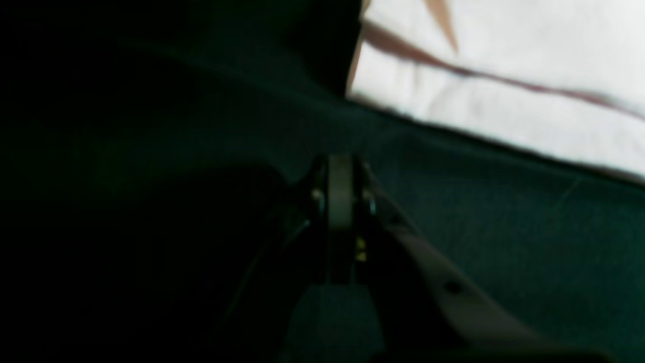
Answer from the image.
estimated depth of the surface at (240, 294) - 2.5 in
the surface at (485, 237) / the surface at (240, 294) distance - 4.9 in
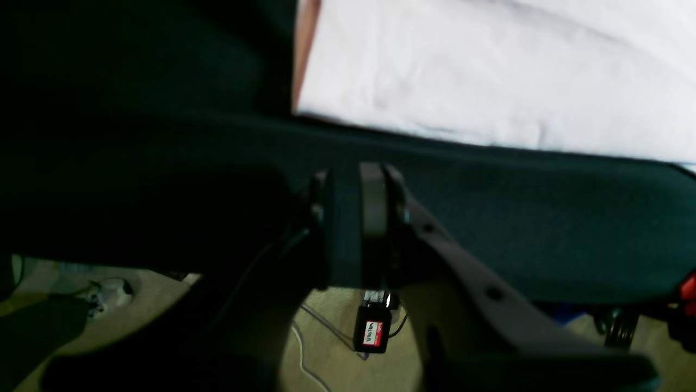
estimated depth of the surface at (133, 317) - 33.8 in
the surface at (133, 317) / the surface at (608, 216) distance - 43.4 in
